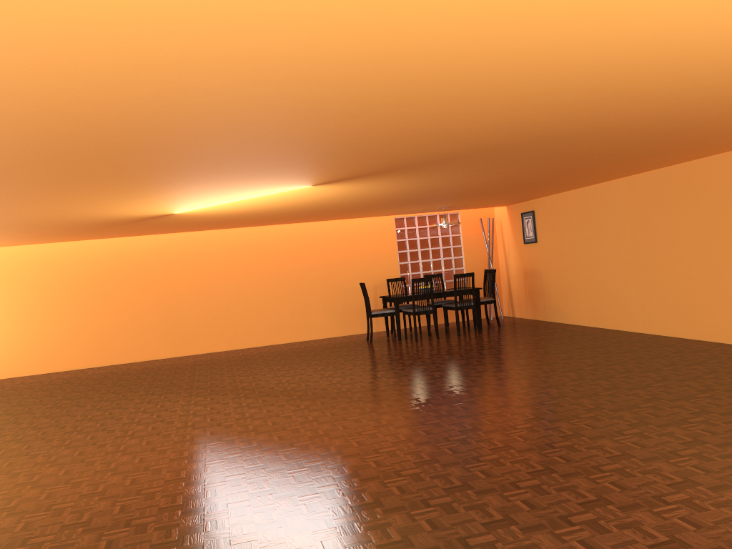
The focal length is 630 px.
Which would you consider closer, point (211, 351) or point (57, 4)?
point (57, 4)

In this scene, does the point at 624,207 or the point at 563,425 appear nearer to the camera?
the point at 563,425

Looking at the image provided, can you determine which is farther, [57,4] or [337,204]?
[337,204]

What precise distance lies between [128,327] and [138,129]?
6.65m

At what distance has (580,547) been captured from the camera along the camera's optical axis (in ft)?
7.18

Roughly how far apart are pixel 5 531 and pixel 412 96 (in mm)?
2651

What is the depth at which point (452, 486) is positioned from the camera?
2.89 metres

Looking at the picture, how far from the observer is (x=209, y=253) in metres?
9.07

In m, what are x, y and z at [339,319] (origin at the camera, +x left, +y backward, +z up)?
(0.39, -9.52, -0.67)

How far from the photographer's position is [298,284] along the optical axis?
9.37 meters

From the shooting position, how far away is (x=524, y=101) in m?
2.88

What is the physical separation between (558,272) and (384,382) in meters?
3.90

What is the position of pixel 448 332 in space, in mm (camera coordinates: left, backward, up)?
(-1139, -8743, -794)

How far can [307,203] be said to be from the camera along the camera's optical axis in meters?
6.41

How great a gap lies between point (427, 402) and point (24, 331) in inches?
250

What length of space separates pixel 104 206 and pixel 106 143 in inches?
95.0

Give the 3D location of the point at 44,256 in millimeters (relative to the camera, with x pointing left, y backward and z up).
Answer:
(4333, -8548, 236)

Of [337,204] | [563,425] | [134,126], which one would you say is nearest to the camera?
[134,126]

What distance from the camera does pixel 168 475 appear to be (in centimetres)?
347

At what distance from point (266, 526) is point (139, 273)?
6.86 m

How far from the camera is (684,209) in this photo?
6.13 meters

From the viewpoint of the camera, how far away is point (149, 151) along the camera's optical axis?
3181mm

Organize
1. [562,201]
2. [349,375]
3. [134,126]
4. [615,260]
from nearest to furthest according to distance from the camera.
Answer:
[134,126], [349,375], [615,260], [562,201]
